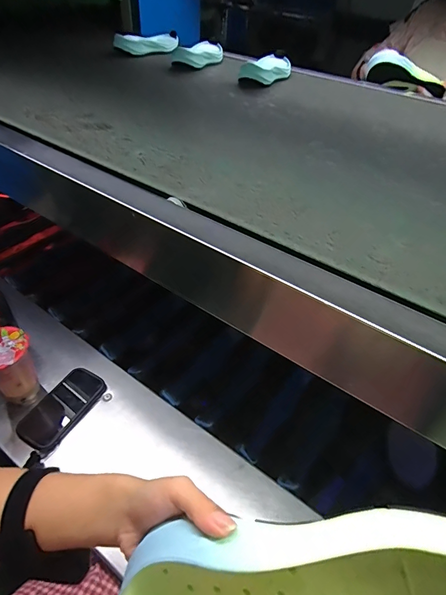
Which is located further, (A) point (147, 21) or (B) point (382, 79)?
(A) point (147, 21)

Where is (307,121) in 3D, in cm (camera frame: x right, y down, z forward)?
(15.6, -32.3, 66.7)

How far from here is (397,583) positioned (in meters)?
0.210

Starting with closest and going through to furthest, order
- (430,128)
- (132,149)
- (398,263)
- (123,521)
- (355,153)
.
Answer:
(123,521) < (398,263) < (132,149) < (355,153) < (430,128)

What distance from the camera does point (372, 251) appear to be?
38.2 centimetres

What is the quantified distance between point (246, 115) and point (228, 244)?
38.7cm

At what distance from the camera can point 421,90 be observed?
0.950 m

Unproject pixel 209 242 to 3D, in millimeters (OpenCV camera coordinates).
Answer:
(-14, -56, 371)

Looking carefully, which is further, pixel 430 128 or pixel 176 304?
pixel 176 304

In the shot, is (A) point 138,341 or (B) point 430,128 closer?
(B) point 430,128

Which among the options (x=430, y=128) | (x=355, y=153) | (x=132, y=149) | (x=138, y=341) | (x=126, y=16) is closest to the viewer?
(x=132, y=149)

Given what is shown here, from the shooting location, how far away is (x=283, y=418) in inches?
28.73

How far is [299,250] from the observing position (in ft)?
1.242

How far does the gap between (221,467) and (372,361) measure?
1.108ft

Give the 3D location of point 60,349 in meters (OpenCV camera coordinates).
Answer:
(-0.351, 0.113, 0.785)

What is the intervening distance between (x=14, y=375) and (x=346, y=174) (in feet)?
2.133

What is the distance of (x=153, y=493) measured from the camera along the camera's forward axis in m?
0.275

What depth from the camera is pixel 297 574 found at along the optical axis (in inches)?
8.91

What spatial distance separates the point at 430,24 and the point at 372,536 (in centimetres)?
146.0

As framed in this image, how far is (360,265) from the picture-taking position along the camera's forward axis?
364mm

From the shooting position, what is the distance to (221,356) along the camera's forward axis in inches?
31.85

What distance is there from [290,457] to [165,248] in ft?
1.589

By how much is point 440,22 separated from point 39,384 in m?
1.493
